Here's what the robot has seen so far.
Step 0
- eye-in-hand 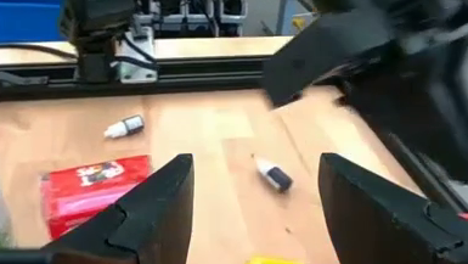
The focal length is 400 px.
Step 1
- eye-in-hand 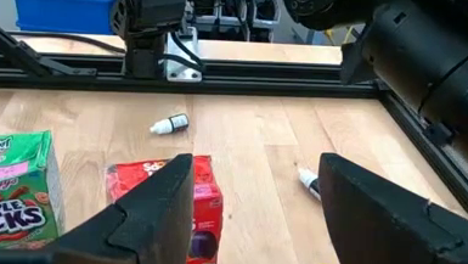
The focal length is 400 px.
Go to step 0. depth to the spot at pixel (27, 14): 1.927 m.
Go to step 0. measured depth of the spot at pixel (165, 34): 2.114 m.
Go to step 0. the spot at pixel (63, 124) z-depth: 0.487 m.
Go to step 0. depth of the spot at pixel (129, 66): 0.561 m.
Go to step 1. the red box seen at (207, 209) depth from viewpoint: 0.263 m.
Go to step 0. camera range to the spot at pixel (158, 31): 2.087 m.
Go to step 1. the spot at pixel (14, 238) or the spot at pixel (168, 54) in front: The spot at pixel (14, 238).
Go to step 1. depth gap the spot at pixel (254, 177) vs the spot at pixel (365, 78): 0.199 m.
